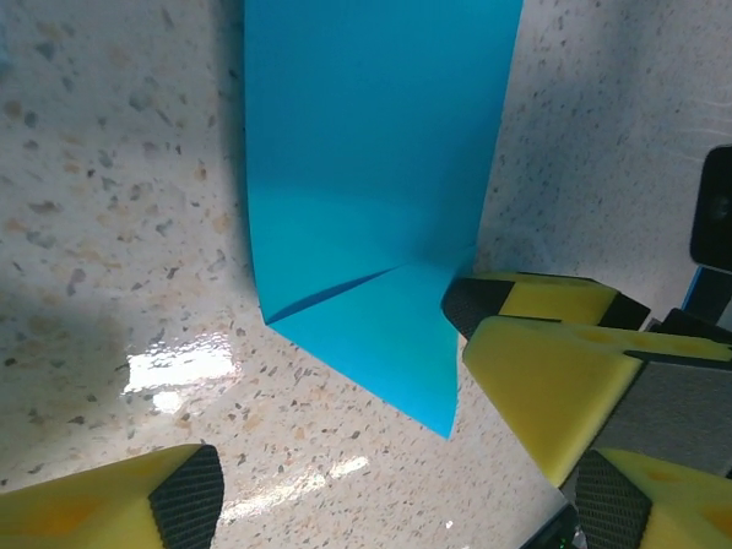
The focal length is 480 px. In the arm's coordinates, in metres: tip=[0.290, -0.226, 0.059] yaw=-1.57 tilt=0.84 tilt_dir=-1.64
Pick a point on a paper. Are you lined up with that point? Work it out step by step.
Paper: pixel (374, 98)
Where the gripper would land if lowered vertically: (257, 363)
Offset right in the image: about 0.043 m
Offset up in the image: about 0.060 m
Image right, in the arm's axes = (cos(yaw), sin(yaw)) = (cos(-1.57), sin(-1.57)) = (0.001, -1.000)
Image up, in the arm's axes = (-sin(yaw), cos(yaw)) = (1.000, 0.001)
Move = offset right * image right + offset up * image up = 0.043 * (0.001, -1.000) + 0.060 * (1.000, 0.001) = (0.060, -0.043) m
Goal = tip + move = (0.290, -0.226) + (0.060, -0.043) = (0.350, -0.269) m
Distance to move = sqrt(0.060^2 + (-0.043)^2) = 0.074 m
Lined up (within 0.02 m)? 0.074 >= 0.02, so no
